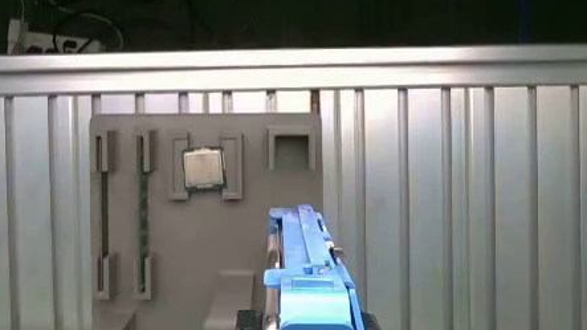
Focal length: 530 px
The estimated width of the small square chip is 3 cm.
The disk at [312, 310] lies at a distance from the grey fixture plate at [122, 239] of about 37 cm.
In the comparison between the ribbed metal table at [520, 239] and the disk, the closer to the camera is the disk.
Along the camera's viewing axis, the small square chip is 45 cm out.
